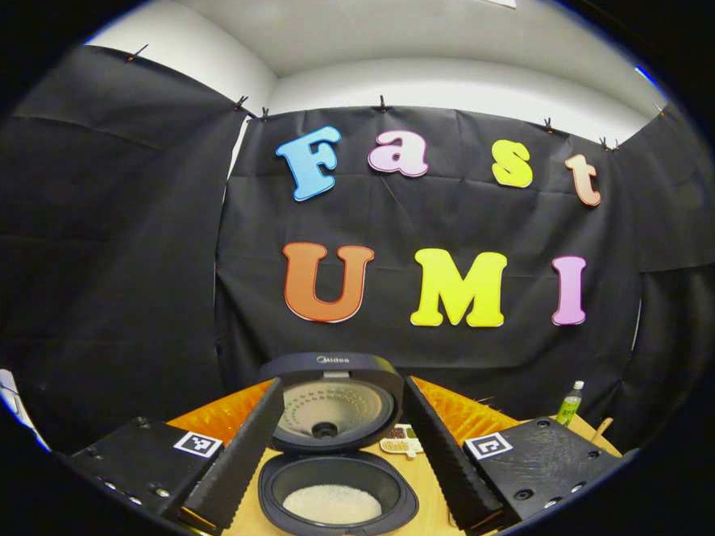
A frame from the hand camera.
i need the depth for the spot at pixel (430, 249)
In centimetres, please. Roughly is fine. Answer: About 87 centimetres.
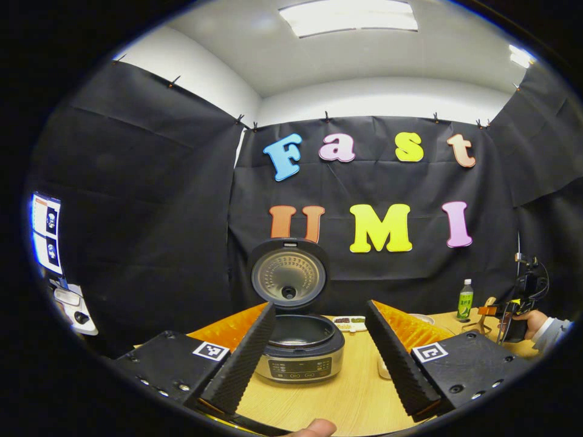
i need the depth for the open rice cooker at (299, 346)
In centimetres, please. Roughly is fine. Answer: About 29 centimetres.
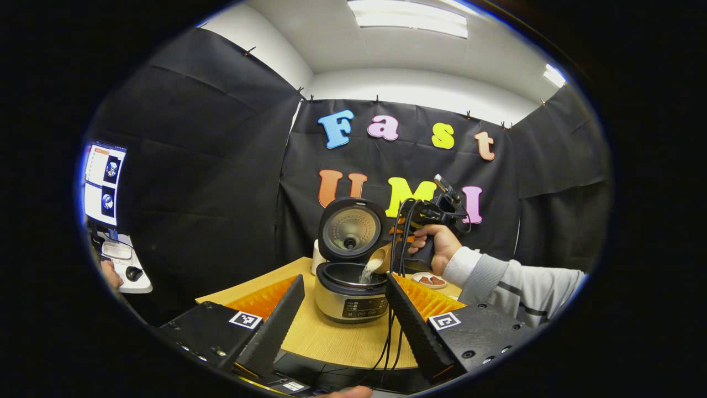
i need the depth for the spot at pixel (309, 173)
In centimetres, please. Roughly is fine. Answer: About 114 centimetres.
